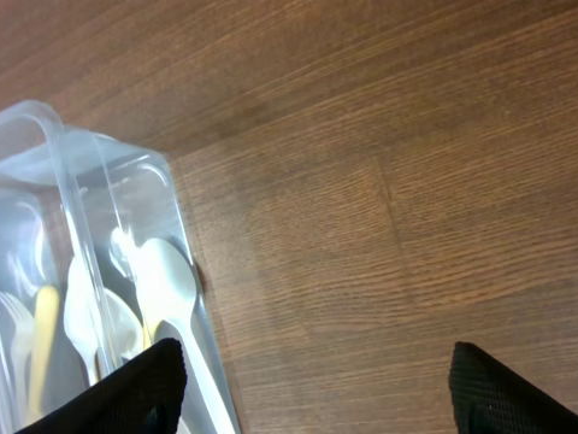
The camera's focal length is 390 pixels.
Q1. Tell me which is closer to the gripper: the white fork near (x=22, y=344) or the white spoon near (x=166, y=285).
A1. white spoon

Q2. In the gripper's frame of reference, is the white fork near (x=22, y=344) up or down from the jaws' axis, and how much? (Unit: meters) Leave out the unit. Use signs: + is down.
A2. 0.17

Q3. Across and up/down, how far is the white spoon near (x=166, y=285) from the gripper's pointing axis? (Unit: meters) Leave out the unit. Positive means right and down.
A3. (-0.11, 0.09)

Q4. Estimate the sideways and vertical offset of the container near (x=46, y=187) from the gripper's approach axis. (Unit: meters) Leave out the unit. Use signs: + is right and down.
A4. (-0.22, 0.04)

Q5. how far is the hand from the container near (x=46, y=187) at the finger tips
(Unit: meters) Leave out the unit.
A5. 0.32

